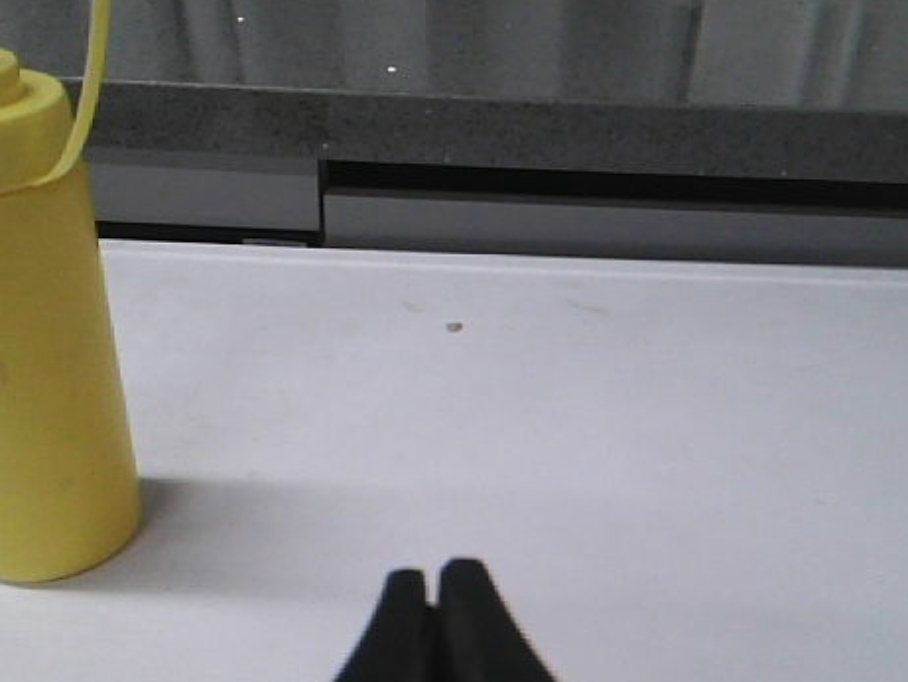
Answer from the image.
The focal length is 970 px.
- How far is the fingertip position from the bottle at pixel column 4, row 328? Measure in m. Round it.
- The fingertips are 0.22 m from the bottle at pixel column 4, row 328.
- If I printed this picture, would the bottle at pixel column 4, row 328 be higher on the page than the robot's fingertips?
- Yes.
